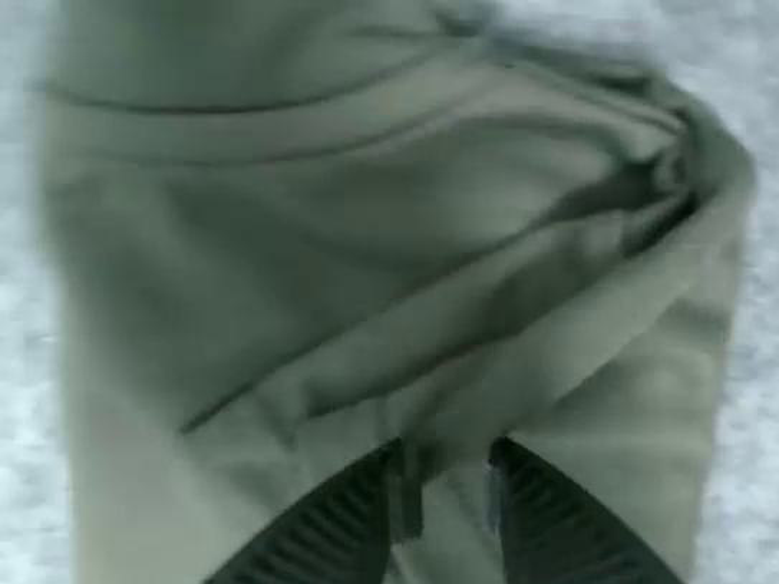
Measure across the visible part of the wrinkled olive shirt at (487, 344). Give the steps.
Real size ≈ 13.5 cm
Endpoints: (62, 337), (724, 349)
Size in the image = √((724 − 62)² + (349 − 337)²) = 662 px
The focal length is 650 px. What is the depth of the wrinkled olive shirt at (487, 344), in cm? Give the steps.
Distance = focal length × real size ÷ size in the image = 650 × 13.5 ÷ 662 = 13.3 cm
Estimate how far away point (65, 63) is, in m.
0.123
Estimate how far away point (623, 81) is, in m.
0.116
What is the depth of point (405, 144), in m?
0.118
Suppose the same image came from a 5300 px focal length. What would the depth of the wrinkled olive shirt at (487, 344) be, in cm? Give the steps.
Distance = focal length × real size ÷ size in the image = 5300 × 13.5 ÷ 662 = 108.1 cm
